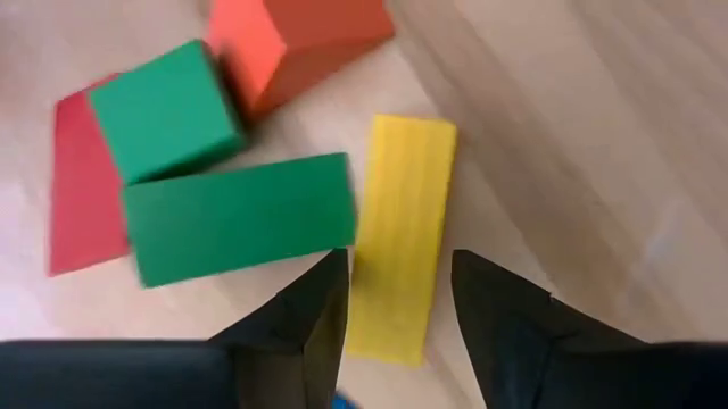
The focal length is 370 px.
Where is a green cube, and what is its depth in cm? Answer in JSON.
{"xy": [165, 108], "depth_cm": 10.2}
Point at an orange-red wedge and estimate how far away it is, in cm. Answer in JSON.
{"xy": [295, 46], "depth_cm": 9.3}
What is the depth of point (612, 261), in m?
0.11
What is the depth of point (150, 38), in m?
0.12
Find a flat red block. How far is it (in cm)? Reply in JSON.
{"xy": [81, 194], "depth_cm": 10.8}
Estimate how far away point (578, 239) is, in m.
0.11
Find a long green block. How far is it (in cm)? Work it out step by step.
Location: (238, 216)
Opposite edges: (129, 238), (352, 201)
Apparent size = sqrt((352 - 129)^2 + (238 - 201)^2) = 226 px
Actual size: about 6.4 cm
Depth = focal length * actual size / apparent size = 370 * 6.4 / 226 = 10.5 cm
